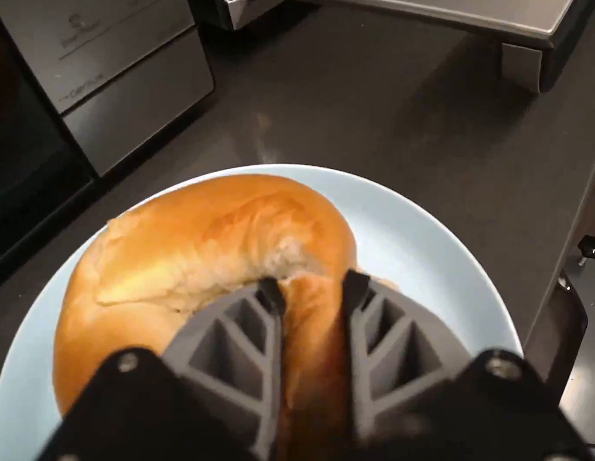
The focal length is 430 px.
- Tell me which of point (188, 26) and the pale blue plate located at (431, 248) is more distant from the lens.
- Point (188, 26), I'd say.
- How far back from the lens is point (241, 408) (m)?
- 0.078m from the camera.
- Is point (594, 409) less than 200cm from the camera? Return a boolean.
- True
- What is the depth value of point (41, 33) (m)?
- Point (41, 33) sits about 0.155m away.
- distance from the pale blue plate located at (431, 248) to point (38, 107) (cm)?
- Estimated: 17.3cm.
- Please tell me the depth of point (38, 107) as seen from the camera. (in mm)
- 171mm from the camera.
